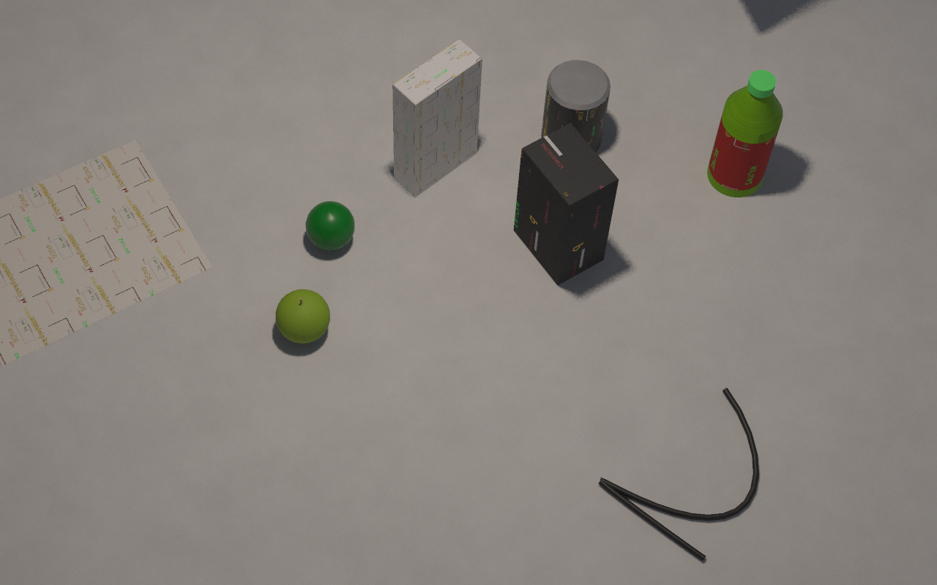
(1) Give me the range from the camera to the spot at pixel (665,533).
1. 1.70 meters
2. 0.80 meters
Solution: 1. 1.70 meters
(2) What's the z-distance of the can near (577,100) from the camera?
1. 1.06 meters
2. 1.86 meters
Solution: 2. 1.86 meters
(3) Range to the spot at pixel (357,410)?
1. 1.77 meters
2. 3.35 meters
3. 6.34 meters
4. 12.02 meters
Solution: 1. 1.77 meters
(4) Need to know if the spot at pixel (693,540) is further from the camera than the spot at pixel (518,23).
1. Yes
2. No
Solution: 2. No
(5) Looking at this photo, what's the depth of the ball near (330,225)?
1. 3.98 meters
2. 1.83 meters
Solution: 2. 1.83 meters
